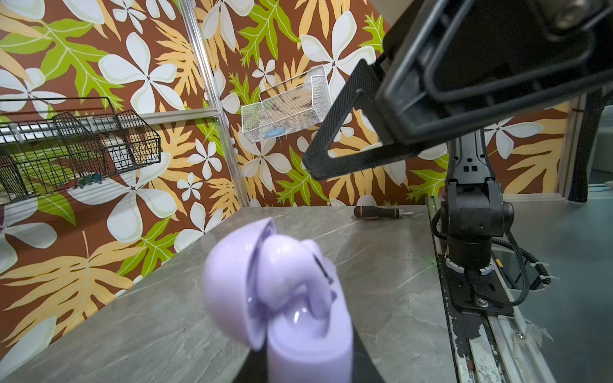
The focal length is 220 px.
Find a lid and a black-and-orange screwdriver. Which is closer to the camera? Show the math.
Lid: at (237, 311), depth ≈ 5.3 cm
Black-and-orange screwdriver: at (362, 212), depth ≈ 61.4 cm
Depths: 5.3 < 61.4
Closer: lid
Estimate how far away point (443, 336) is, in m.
0.297
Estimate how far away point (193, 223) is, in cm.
77.3
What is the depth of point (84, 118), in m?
0.506
